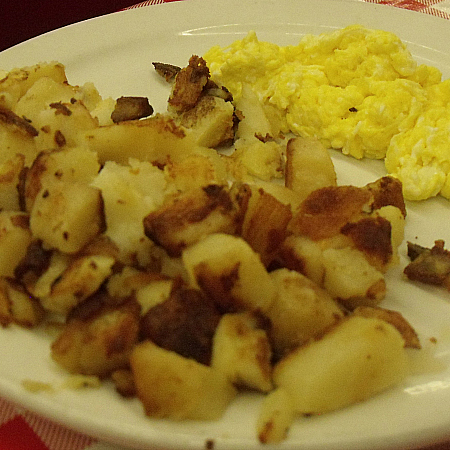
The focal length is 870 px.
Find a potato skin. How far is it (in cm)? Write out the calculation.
Position in the image: (183, 324)
Endpoints: (143, 316), (214, 332)
Apparent size = √((214 − 143)² + (332 − 316)²) = 73 px
Real size ≈ 2.1 cm
Depth = focal length × real size ÷ apparent size = 870 × 2.1 ÷ 73 = 25.0 cm
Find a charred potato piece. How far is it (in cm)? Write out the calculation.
Position in the image: (178, 385)
Endpoints: (130, 363), (226, 406)
Apparent size = √((226 − 130)² + (406 − 363)²) = 105 px
Real size ≈ 2.9 cm
Depth = focal length × real size ÷ apparent size = 870 × 2.9 ÷ 105 = 24.0 cm
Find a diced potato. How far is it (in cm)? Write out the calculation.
Position in the image: (343, 366)
Endpoints: (280, 388), (403, 342)
Apparent size = √((403 − 280)² + (388 − 342)²) = 131 px
Real size ≈ 3.7 cm
Depth = focal length × real size ÷ apparent size = 870 × 3.7 ÷ 131 = 24.6 cm
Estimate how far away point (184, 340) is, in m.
0.252
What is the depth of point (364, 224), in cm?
29.3
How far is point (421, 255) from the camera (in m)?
0.310
